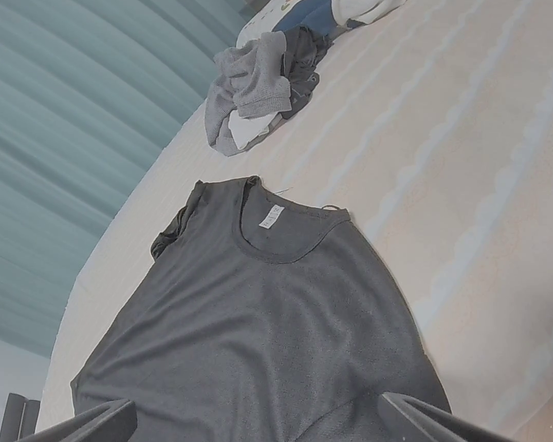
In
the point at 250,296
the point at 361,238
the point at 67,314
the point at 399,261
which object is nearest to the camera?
the point at 399,261

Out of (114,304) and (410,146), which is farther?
(114,304)

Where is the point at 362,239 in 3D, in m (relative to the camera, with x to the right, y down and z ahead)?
(0.071, 0.014, 0.216)

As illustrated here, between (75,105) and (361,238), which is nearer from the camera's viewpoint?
(361,238)

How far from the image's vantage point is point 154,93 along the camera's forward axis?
54.20 inches

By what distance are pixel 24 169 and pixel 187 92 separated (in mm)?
1084

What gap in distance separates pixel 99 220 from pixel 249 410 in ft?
5.810

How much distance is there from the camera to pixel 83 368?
0.465 metres

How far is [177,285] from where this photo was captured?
14.43 inches

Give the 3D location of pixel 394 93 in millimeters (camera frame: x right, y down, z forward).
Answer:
(142, -155, 300)

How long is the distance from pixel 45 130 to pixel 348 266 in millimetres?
1767

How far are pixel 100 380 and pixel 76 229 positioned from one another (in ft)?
4.964

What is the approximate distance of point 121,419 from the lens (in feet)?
0.213

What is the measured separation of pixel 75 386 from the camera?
1.451 feet

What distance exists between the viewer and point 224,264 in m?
0.317

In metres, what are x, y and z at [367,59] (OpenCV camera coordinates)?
(0.146, -0.258, 0.392)

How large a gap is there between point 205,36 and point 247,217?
1.514 m

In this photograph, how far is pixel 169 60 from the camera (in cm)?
133.6

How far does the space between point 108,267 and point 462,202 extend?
3.164 ft

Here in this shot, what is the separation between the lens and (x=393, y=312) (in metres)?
0.162

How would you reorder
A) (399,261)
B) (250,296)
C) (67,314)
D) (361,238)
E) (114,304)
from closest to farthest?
(399,261) < (361,238) < (250,296) < (114,304) < (67,314)

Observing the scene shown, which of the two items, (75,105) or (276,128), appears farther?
(75,105)

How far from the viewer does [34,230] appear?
52.92 inches
